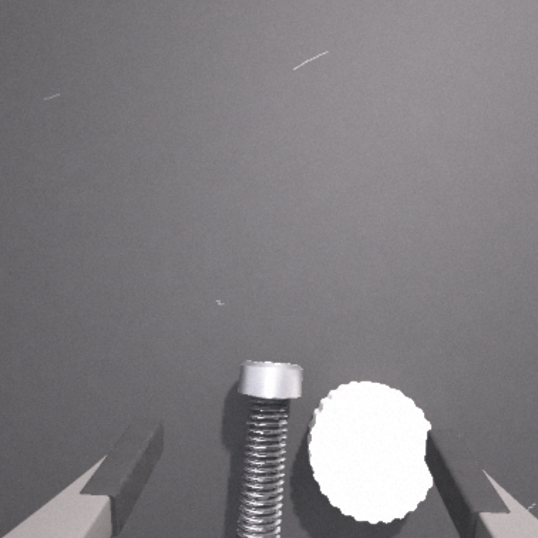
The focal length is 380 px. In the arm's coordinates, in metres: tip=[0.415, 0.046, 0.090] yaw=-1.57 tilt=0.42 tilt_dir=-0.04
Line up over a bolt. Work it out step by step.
Bolt: pixel (265, 450)
Going straight down, the gripper lands at: (291, 414)
Offset right in the picture ≈ -0.012 m
Offset up in the picture ≈ -0.012 m
Picture right, in the arm's axes = (cos(yaw), sin(yaw)) = (cos(-1.57), sin(-1.57)) = (0.001, -1.000)
Picture up, in the arm's axes = (-sin(yaw), cos(yaw)) = (1.000, 0.001)
Move = offset right × picture right + offset up × picture up = -0.012 × (0.001, -1.000) + (-0.012) × (1.000, 0.001) = (-0.012, 0.012) m
New position = tip + move = (0.415, 0.046) + (-0.012, 0.012) = (0.403, 0.058) m
Distance to move = √((-0.012)² + 0.012²) = 0.017 m
Already lined up (within 0.02 m)? 0.017 < 0.02, so yes
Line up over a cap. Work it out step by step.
Cap: pixel (369, 451)
Going straight down, the gripper lands at: (291, 414)
Offset right in the picture ≈ 0.036 m
Offset up in the picture ≈ -0.012 m
Picture right, in the arm's axes = (cos(yaw), sin(yaw)) = (cos(-1.57), sin(-1.57)) = (0.001, -1.000)
Picture up, in the arm's axes = (-sin(yaw), cos(yaw)) = (1.000, 0.001)
Move = offset right × picture right + offset up × picture up = 0.036 × (0.001, -1.000) + (-0.012) × (1.000, 0.001) = (-0.012, -0.036) m
New position = tip + move = (0.415, 0.046) + (-0.012, -0.036) = (0.403, 0.010) m
Distance to move = √((-0.012)² + (-0.036)²) = 0.038 m
Already lined up (within 0.02 m)? 0.038 ≥ 0.02, so no
